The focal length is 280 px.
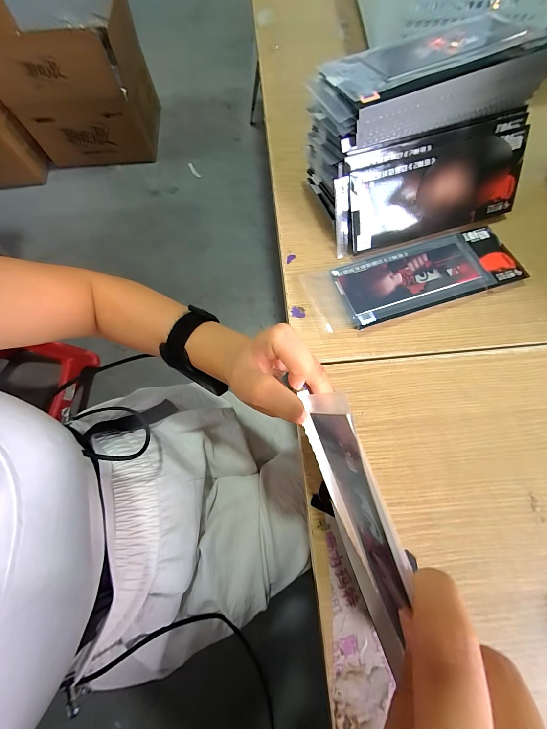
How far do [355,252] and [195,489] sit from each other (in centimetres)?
34.8

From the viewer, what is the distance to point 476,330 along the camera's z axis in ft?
0.928

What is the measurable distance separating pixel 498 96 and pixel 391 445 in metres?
0.335

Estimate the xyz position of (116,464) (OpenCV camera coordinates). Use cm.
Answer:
(-18.7, 11.9, 33.2)

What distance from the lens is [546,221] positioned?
32.8 centimetres

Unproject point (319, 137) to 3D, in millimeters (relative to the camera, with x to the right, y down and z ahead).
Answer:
(47, -231, 283)

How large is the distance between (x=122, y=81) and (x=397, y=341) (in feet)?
5.428

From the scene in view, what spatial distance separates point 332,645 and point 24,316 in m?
0.355

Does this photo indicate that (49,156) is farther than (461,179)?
Yes

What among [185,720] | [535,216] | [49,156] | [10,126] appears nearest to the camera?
[535,216]

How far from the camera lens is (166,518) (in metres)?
0.332

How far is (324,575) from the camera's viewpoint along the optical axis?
225 millimetres

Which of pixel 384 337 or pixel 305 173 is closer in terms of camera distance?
pixel 384 337

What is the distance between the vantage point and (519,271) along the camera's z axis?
29.1 centimetres

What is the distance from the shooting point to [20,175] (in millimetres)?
1275

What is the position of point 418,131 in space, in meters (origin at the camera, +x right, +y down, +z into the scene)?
(0.134, -0.216, 0.258)

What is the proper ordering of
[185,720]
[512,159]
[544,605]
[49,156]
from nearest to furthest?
[544,605], [512,159], [185,720], [49,156]

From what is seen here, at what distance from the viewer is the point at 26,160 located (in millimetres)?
1231

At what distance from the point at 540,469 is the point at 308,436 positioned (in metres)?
0.228

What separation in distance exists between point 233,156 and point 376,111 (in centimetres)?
159.1

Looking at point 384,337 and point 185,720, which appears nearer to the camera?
point 384,337

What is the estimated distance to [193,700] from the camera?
864 mm

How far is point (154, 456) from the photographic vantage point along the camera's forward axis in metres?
0.362
